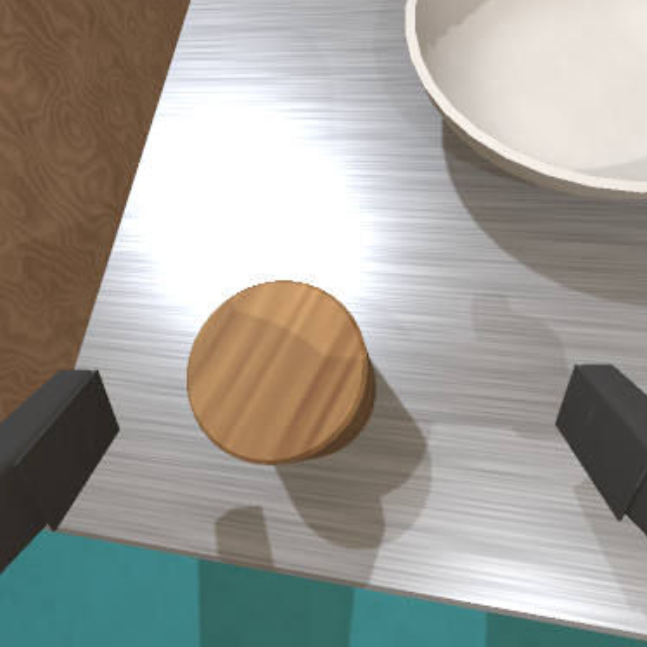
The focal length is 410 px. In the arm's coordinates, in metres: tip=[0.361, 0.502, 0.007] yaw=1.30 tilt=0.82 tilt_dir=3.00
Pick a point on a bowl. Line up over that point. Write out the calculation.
Bowl: pixel (611, 80)
Going straight down, the gripper lands at: (356, 411)
Error right in the picture ≈ 0.093 m
Error up in the picture ≈ 0.111 m
Picture right, in the arm's axes = (cos(yaw), sin(yaw)) = (cos(1.30), sin(1.30)) = (0.267, 0.964)
Picture up, in the arm's axes = (-sin(yaw), cos(yaw)) = (-0.964, 0.267)
Move = error right * picture right + error up * picture up = 0.093 * (0.267, 0.964) + 0.111 * (-0.964, 0.267) = (-0.082, 0.119) m
Target = tip + move = (0.361, 0.502) + (-0.082, 0.119) = (0.279, 0.621) m
Length of the move = sqrt((-0.082)^2 + 0.119^2) = 0.145 m
Lined up before moving (within 0.02 m)? 0.145 >= 0.02, so no
